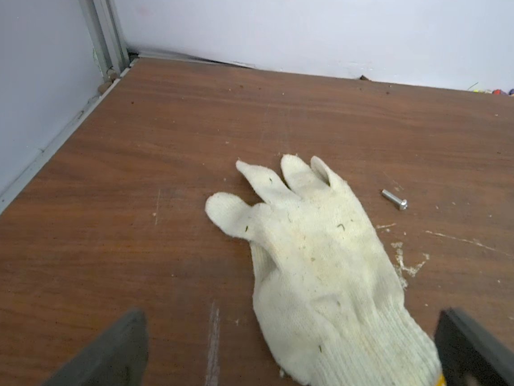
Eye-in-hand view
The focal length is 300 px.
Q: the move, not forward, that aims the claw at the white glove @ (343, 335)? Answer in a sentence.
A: The move is 3.4 centimetres to the right and 8.6 centimetres down.
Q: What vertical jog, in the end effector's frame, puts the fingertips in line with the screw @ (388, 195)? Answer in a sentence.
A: The up/down move of the end effector in its own frame that lines it up with the screw @ (388, 195) is 6.8 centimetres down.
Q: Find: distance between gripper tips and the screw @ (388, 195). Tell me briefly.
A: My estimate: 20.2 centimetres.
